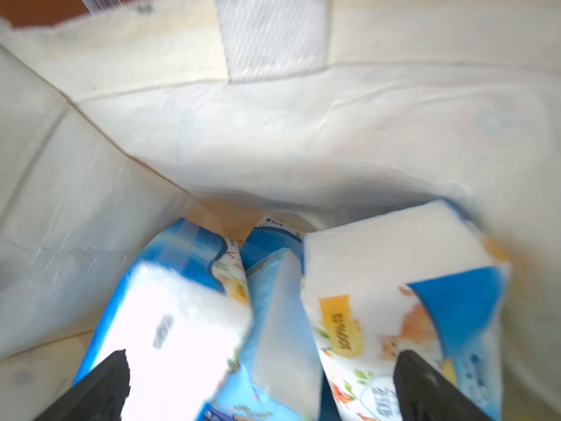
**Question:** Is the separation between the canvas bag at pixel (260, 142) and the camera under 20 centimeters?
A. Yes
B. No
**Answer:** A

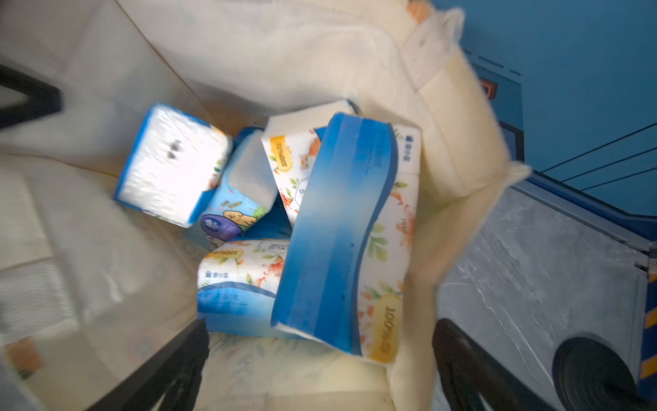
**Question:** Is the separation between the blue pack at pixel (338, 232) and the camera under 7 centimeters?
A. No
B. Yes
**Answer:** A

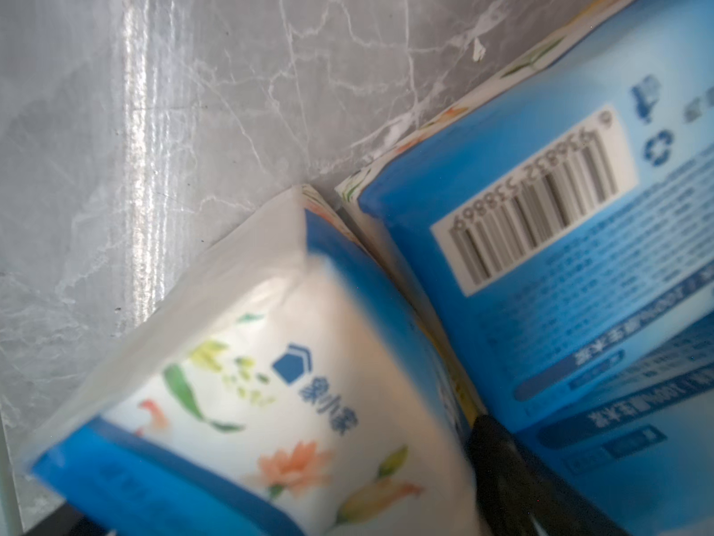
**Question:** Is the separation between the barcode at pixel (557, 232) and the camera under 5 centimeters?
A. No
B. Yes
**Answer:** A

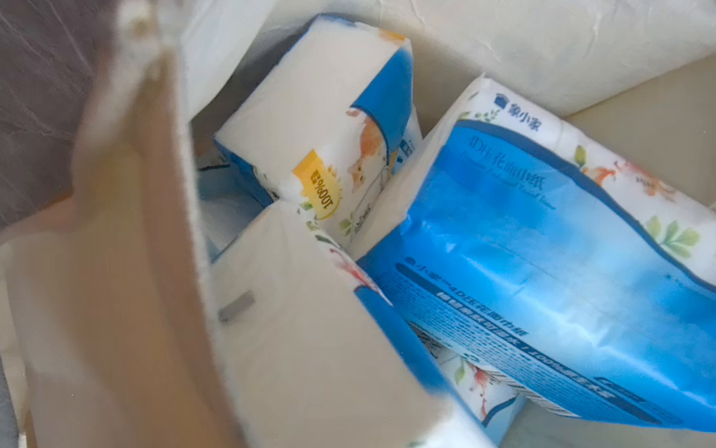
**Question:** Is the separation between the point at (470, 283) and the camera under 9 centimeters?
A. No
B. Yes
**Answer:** A

